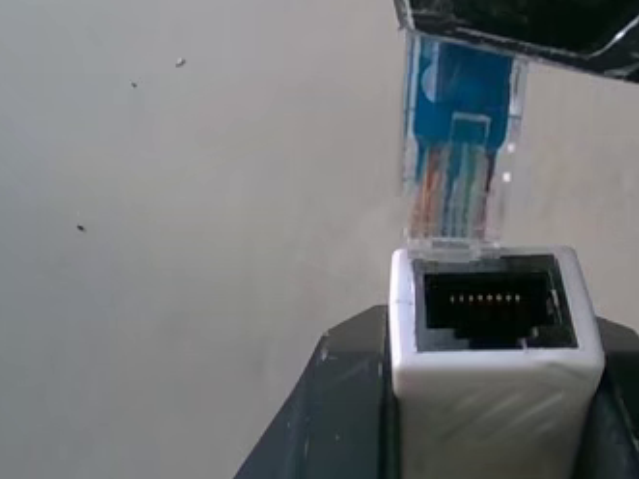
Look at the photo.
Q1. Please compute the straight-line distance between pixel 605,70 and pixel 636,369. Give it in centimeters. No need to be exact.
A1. Straight line: 3 centimeters.

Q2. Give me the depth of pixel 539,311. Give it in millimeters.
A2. 80 millimeters or so.

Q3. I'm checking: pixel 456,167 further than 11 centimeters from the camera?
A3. No

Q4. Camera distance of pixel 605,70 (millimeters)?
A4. Pixel 605,70 sits about 68 millimeters away.

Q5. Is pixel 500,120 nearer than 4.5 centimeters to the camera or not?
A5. No

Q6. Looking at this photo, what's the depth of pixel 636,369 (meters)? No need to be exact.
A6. Around 0.07 meters.

